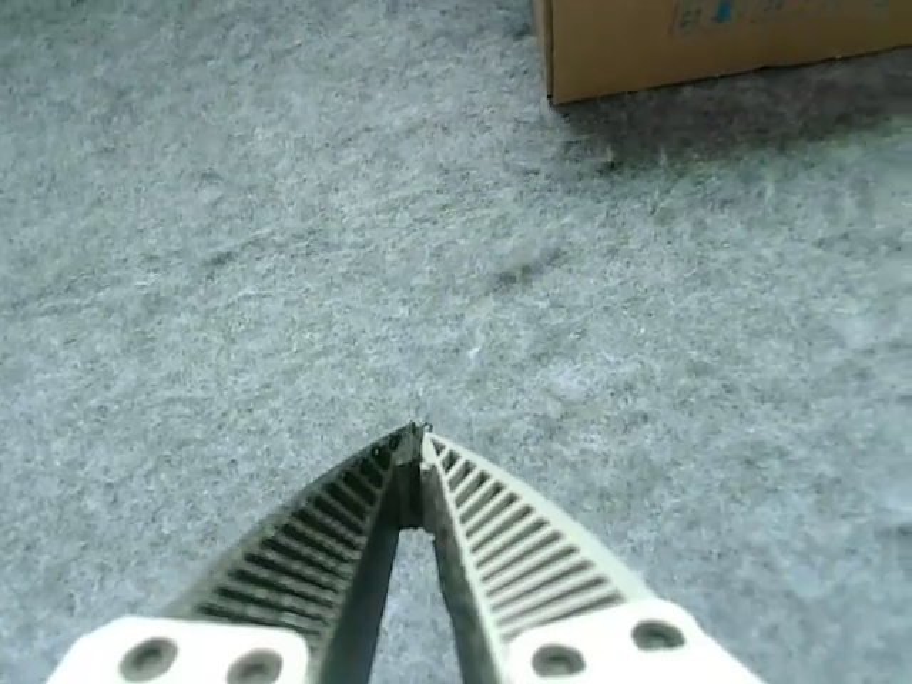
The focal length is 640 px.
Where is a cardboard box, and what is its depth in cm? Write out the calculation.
Pixel: (641, 59)
Opposite edges: (543, 52), (878, 52)
Span in the image = 878 - 543 = 335 px
Physical span ≈ 10.2 cm
Depth = focal length × physical span / span in the image = 640 × 10.2 / 335 = 19.5 cm
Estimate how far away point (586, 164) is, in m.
0.195
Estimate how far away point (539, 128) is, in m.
0.203
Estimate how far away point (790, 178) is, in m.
0.182
